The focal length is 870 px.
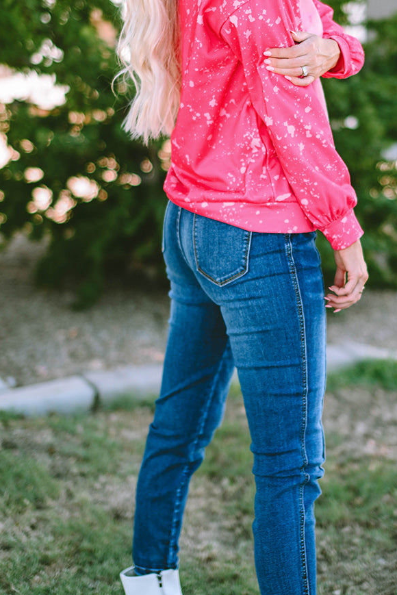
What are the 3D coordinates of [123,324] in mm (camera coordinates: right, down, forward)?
(-365, 129, 4277)

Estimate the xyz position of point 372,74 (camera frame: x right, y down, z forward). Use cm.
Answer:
(86, -110, 422)

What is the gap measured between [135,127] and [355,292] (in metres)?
0.62

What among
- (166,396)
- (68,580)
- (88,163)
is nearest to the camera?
(166,396)

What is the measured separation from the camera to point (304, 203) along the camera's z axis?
1524 mm

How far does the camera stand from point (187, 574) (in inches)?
93.9

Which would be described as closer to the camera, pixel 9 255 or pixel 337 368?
pixel 337 368

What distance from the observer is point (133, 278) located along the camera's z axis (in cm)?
480

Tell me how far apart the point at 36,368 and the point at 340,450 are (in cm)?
141

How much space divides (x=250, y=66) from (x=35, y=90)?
2.87 meters

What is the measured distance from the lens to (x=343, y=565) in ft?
7.89

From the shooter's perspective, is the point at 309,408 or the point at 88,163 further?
the point at 88,163

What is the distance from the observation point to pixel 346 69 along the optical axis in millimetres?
1704

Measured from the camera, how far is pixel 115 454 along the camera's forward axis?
10.0 feet

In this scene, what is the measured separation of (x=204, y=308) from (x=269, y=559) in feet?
1.68

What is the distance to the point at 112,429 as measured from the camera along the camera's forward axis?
3300mm

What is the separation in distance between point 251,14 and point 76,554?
1.60 meters

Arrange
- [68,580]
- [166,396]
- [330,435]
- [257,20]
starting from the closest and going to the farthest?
1. [257,20]
2. [166,396]
3. [68,580]
4. [330,435]

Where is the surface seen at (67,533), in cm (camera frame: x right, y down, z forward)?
(-37, 67, 253)

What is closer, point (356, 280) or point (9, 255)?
point (356, 280)

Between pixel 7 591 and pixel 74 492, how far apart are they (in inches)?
22.4

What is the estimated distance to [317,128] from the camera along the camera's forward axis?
153cm

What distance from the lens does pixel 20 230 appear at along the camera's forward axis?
4.35 m
